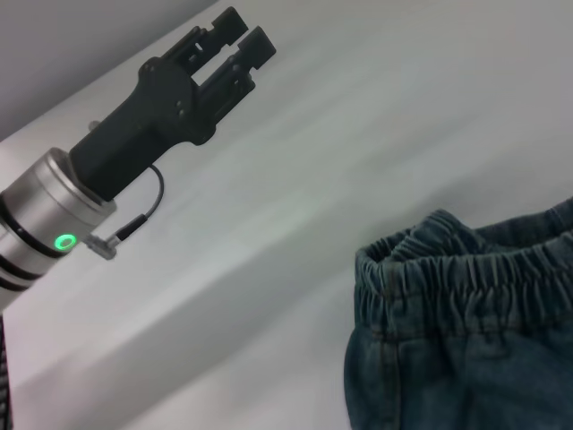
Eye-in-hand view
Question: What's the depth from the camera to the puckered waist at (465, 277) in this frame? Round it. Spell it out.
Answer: thirty-three centimetres

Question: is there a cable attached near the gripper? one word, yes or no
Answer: Yes

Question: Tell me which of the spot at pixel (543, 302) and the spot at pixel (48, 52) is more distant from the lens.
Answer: the spot at pixel (48, 52)

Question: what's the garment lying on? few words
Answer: A plain white surface

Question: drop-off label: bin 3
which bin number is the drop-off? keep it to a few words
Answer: Bin 3

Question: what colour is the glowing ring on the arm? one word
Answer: Green

